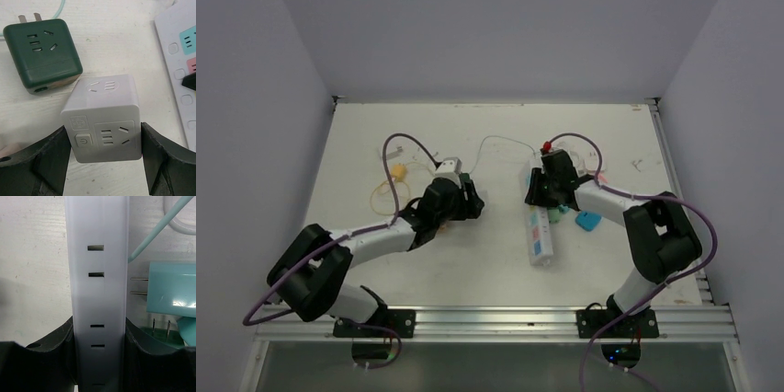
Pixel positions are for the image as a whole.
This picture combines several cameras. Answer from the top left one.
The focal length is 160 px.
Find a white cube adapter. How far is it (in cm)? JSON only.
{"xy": [103, 119], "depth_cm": 11.4}
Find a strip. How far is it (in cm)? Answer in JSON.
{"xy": [195, 65], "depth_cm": 23.3}
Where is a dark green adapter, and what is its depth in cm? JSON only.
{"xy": [42, 49], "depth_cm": 14.2}
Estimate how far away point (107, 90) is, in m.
0.132
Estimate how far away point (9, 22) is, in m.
0.184
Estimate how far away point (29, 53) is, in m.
0.137
